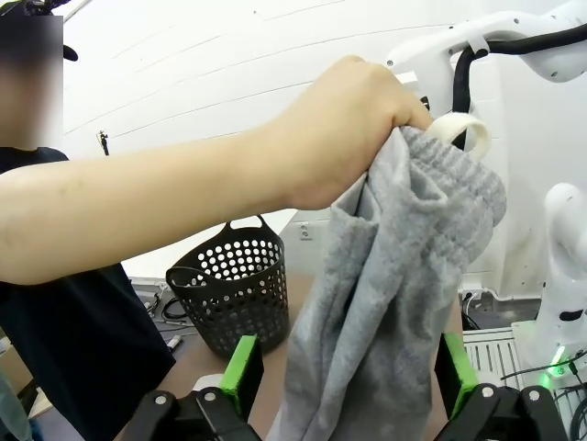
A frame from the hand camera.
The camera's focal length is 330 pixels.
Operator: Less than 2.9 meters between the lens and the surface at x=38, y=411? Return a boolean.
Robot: True
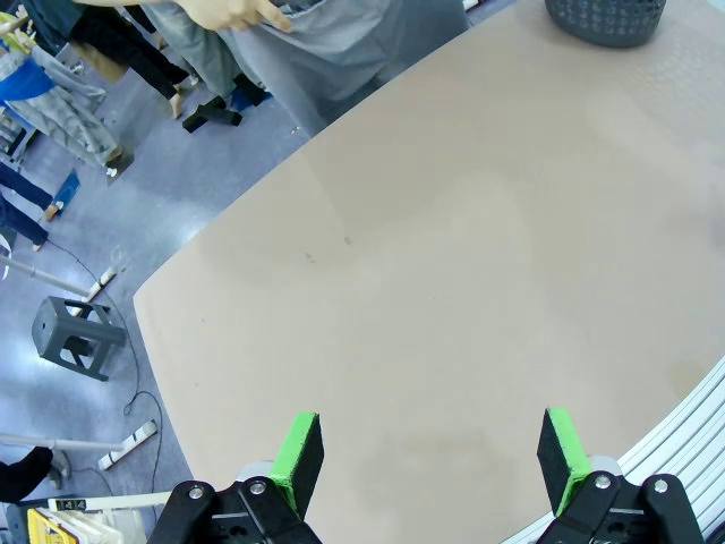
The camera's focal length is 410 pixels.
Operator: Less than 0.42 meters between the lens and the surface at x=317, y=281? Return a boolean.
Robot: False
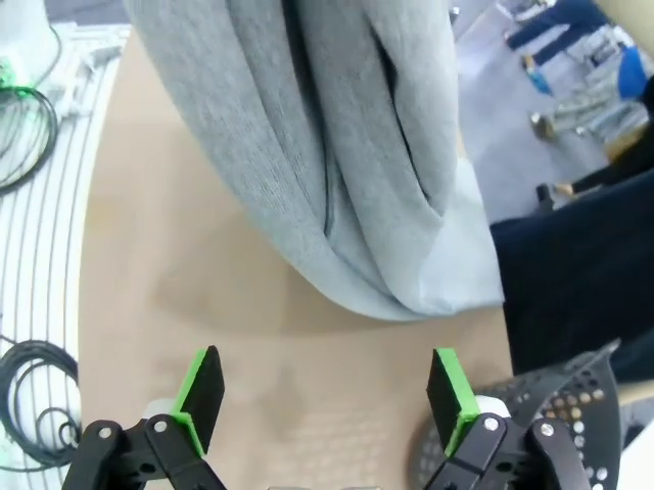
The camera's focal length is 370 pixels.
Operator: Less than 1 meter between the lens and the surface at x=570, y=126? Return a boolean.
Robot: False
